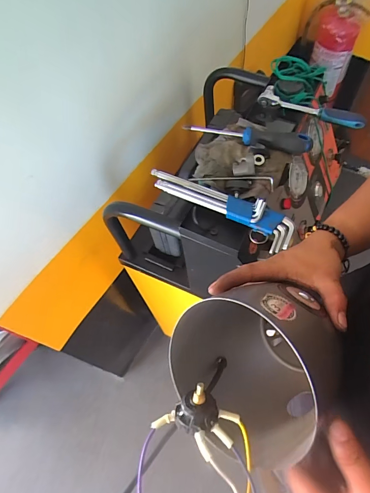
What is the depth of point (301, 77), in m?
0.591
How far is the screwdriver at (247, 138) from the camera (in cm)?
51.8
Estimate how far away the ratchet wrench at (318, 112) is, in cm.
56.5
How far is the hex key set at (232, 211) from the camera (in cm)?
46.2
